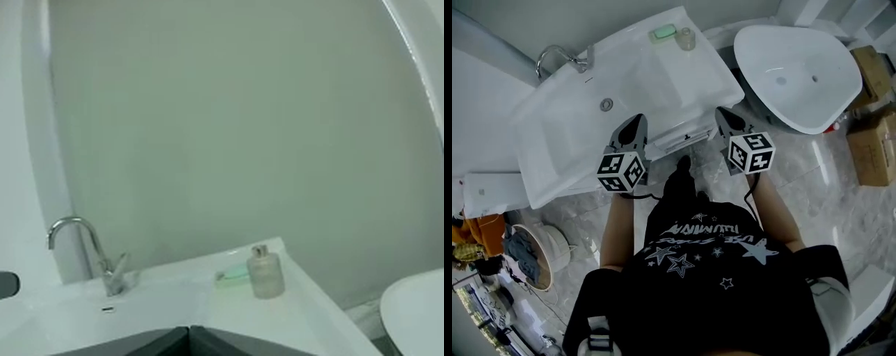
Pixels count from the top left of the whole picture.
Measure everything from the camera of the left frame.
Which one is farther, camera-wise: the spot at pixel (322,183) or the bottle at (267,272)?
Answer: The spot at pixel (322,183)
Which one is farther, camera-wise: the spot at pixel (7,248) or the spot at pixel (158,300)?
Answer: The spot at pixel (7,248)
Estimate the camera's range to the spot at pixel (223,86). In metres, please.
Answer: Around 0.835 m
What depth would a depth sensor at the camera report for the spot at pixel (376,266) (metres)?
Answer: Around 0.778 m
Find the depth of the spot at pixel (304,50). In metres, please.
Answer: Around 0.838 m
How far from the camera would you say the spot at pixel (307,170) is (metres)?
Answer: Around 0.806 m
I'd like to know the distance between the spot at pixel (307,170) and the bottle at (267,272). In metres, please.
Answer: Around 0.494 m
What's the 3D distance the spot at pixel (7,248) to the spot at pixel (322,183) (metres)?
Answer: Around 1.310 m
